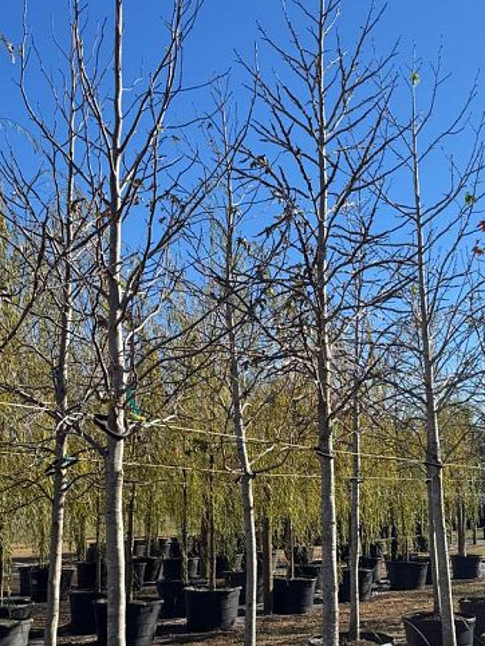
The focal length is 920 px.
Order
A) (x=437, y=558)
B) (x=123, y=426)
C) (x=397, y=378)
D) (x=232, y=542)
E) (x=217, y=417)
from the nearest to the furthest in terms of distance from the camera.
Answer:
(x=123, y=426), (x=437, y=558), (x=397, y=378), (x=217, y=417), (x=232, y=542)

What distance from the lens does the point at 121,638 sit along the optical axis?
3.72 metres

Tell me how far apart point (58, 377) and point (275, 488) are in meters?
8.12

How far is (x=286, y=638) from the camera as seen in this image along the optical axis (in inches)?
454

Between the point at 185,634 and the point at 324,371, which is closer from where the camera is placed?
the point at 324,371

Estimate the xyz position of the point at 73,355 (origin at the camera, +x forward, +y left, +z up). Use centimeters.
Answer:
(674, 121, -24)

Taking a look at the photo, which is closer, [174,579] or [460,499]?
[174,579]

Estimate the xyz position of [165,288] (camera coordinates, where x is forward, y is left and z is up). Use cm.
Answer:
(453, 37, 16)

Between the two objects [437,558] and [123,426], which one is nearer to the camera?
[123,426]

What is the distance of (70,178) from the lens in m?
5.46

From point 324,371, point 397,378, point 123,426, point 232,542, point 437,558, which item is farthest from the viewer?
point 232,542

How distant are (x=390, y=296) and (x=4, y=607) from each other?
9.19 metres

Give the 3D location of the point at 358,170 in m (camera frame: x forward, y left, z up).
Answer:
(5.68, -0.72, 0.94)

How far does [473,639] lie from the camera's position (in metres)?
9.41

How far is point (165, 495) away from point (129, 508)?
2.56 feet

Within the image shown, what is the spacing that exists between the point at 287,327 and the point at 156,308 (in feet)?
4.65

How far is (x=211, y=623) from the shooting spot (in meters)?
12.1

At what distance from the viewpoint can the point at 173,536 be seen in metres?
22.6

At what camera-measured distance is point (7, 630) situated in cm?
925

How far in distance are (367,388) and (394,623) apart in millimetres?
7345

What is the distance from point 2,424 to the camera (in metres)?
9.47

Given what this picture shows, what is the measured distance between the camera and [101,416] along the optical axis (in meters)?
4.36

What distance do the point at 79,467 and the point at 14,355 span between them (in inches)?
55.5
